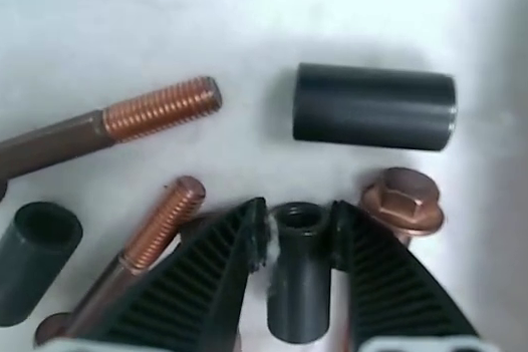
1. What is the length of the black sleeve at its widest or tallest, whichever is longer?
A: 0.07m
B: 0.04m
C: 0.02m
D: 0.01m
B
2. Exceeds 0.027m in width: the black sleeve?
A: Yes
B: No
B
